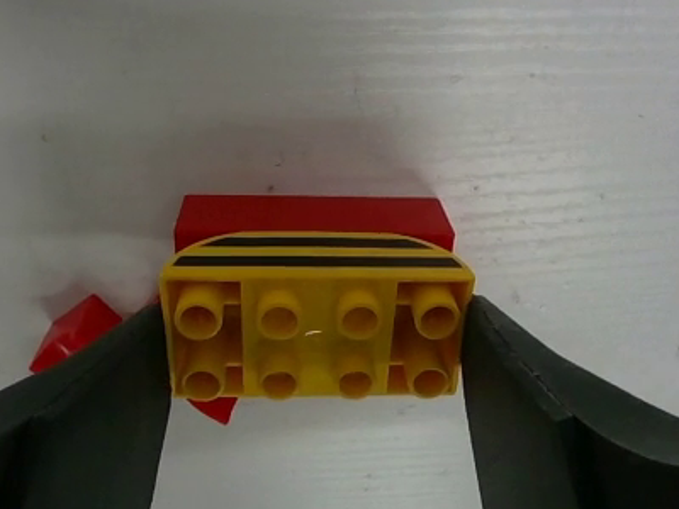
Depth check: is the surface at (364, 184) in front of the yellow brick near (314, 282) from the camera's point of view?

No.

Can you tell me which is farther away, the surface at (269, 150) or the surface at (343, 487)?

The more distant is the surface at (343, 487).

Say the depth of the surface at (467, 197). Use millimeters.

Estimated at 170 mm.

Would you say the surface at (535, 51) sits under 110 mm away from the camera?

No.

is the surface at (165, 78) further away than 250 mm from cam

No.

